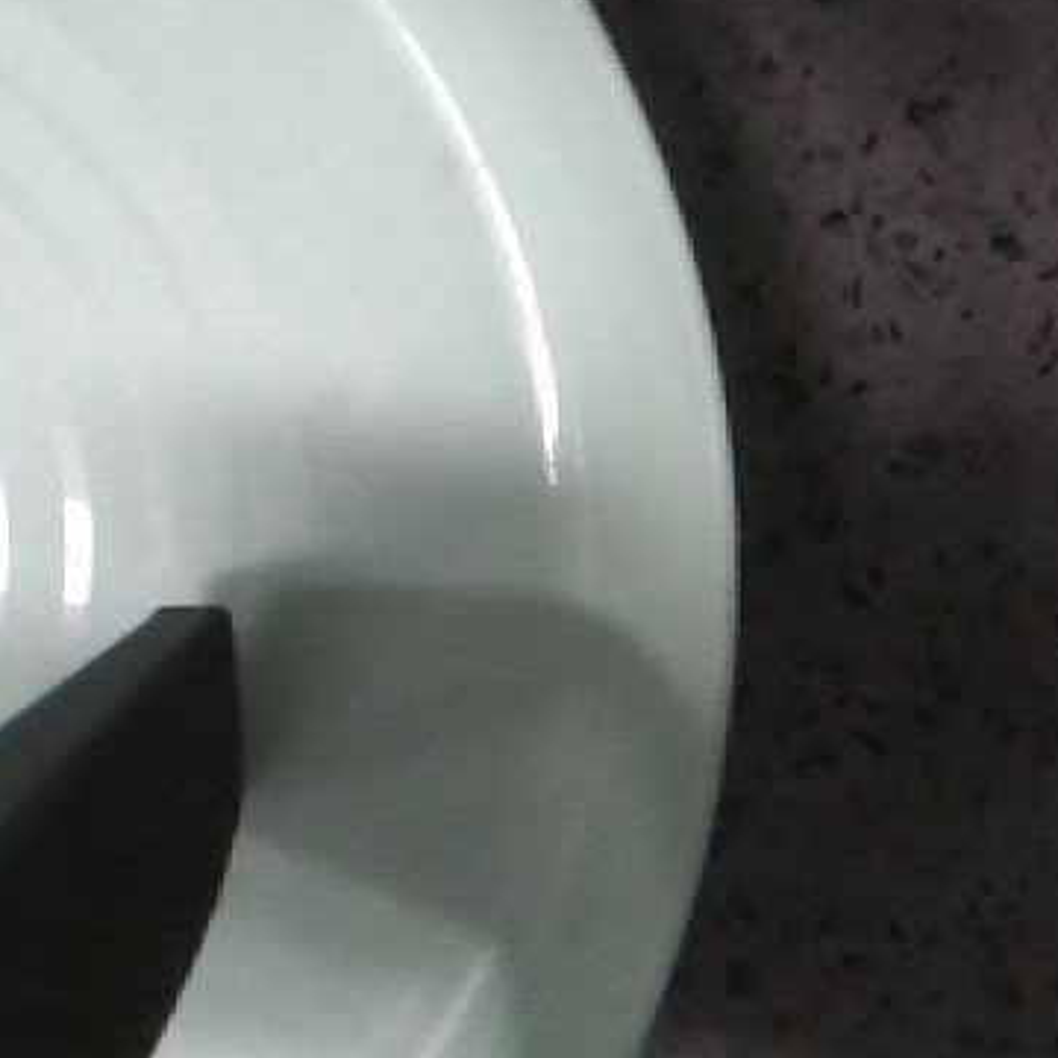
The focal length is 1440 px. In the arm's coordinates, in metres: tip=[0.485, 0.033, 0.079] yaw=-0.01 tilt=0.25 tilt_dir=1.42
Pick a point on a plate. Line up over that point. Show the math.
Plate: pixel (213, 242)
Going straight down, the gripper lands at: (678, 694)
Gap right in the image ≈ -0.041 m
Gap up in the image ≈ 0.038 m
Image right, in the arm's axes = (cos(yaw), sin(yaw)) = (cos(-0.01), sin(-0.01)) = (1.000, -0.010)
Image up, in the arm's axes = (-sin(yaw), cos(yaw)) = (0.010, 1.000)
Move = gap right × image right + gap up × image up = -0.041 × (1.000, -0.010) + 0.038 × (0.010, 1.000) = (-0.041, 0.038) m
New position = tip + move = (0.485, 0.033) + (-0.041, 0.038) = (0.444, 0.071) m
Distance to move = √((-0.041)² + 0.038²) = 0.056 m
Already lined up (within 0.02 m)? 0.056 ≥ 0.02, so no
